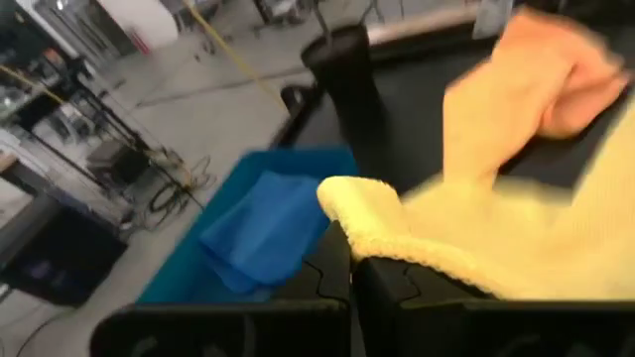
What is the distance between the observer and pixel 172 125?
319.0 centimetres

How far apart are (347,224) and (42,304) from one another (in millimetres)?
2858

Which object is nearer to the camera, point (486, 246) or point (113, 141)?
point (486, 246)

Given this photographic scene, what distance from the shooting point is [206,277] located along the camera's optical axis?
0.430m

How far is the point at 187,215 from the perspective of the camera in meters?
2.088

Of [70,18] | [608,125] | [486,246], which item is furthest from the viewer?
[70,18]

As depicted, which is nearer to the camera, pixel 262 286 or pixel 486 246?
pixel 486 246

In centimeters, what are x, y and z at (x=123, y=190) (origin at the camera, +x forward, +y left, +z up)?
(264.4, 162.9, -6.9)

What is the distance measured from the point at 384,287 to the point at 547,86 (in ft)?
1.214

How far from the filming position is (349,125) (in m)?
0.531

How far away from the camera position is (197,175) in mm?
2317

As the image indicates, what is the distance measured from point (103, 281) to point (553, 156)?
8.034 feet

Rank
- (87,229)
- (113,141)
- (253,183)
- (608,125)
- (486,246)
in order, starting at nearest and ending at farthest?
1. (486,246)
2. (608,125)
3. (253,183)
4. (87,229)
5. (113,141)

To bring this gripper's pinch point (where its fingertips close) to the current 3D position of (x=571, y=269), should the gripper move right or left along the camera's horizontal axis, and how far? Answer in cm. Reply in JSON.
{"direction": "right", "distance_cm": 16.1}

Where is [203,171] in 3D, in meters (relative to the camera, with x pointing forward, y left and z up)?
(2.319, 0.839, 0.083)

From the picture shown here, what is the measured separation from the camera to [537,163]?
1.084 feet

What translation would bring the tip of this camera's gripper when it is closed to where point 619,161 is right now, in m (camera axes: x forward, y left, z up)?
(0.140, -0.225, 0.036)

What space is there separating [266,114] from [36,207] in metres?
1.563

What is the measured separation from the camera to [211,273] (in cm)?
43.0

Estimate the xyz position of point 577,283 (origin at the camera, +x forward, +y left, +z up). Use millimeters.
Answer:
(207, -169, -66)

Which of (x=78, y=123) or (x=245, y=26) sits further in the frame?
(x=245, y=26)

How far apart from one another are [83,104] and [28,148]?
19.69 inches

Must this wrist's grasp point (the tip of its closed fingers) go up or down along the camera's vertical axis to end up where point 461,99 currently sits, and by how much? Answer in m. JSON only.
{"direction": "up", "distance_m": 0.116}

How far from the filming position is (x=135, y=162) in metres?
2.598

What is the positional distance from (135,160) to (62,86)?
2.282ft

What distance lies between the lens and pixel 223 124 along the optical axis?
270.1 centimetres

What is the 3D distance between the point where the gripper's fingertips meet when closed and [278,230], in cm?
28.6
